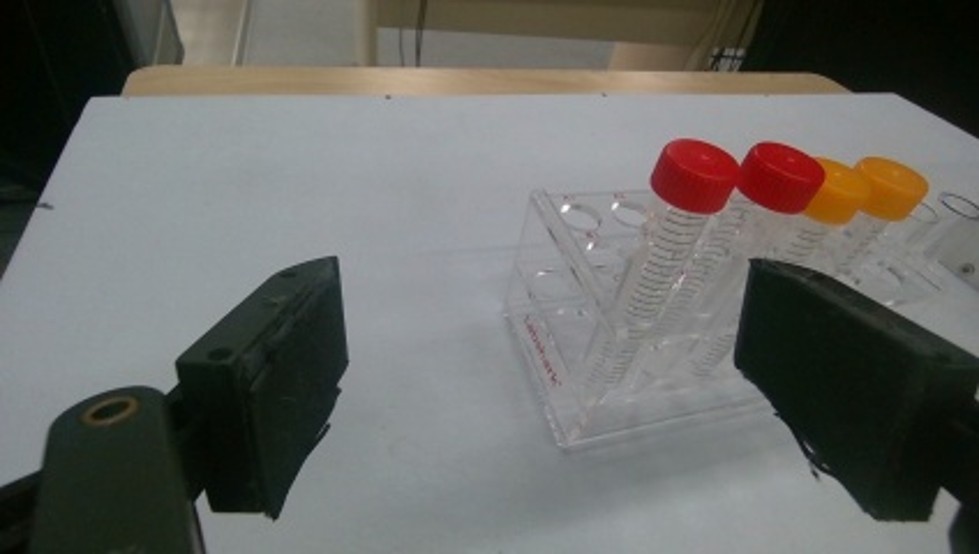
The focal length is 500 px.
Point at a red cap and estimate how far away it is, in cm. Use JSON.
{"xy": [696, 171], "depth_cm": 12.7}
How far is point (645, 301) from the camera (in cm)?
16.1
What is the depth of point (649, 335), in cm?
16.4
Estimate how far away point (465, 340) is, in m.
0.239
